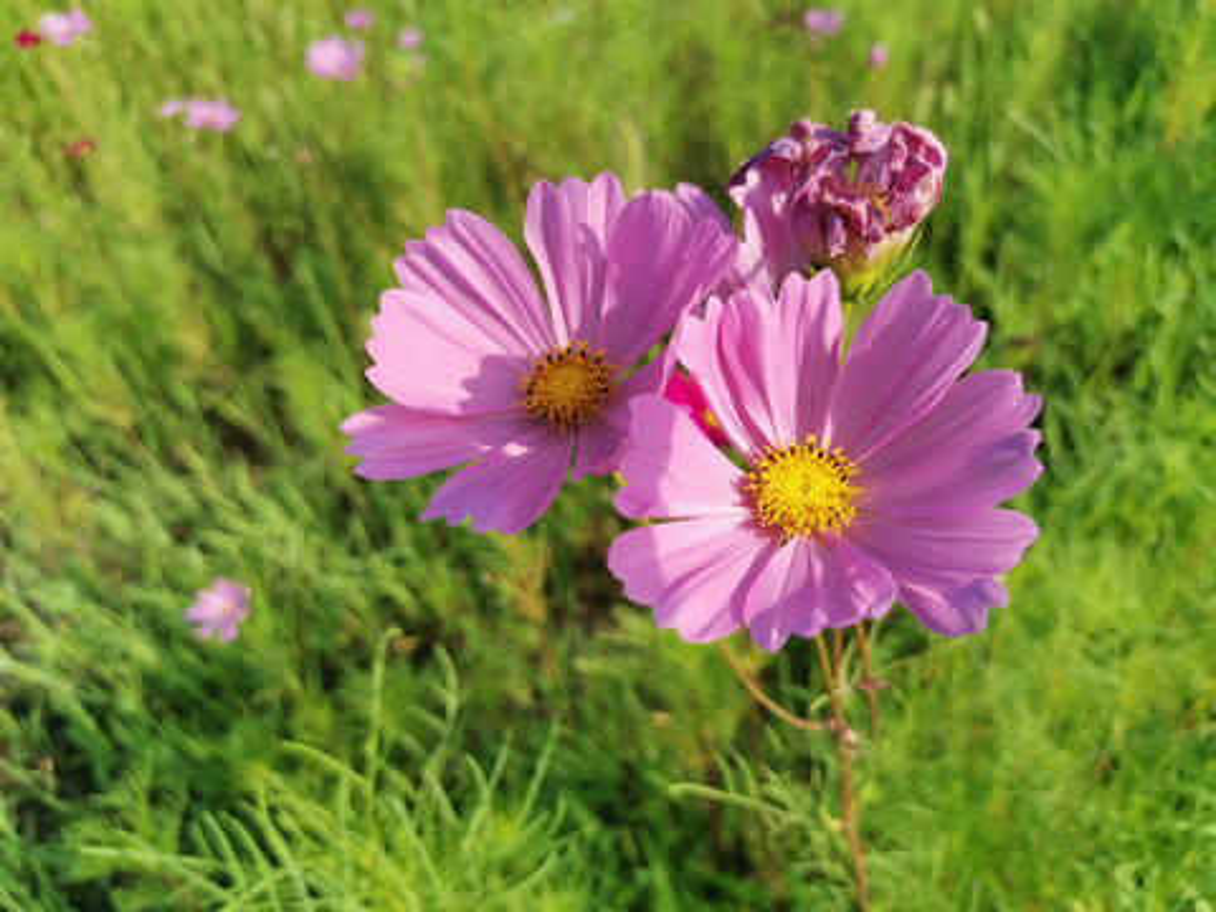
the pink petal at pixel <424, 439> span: 32 millimetres
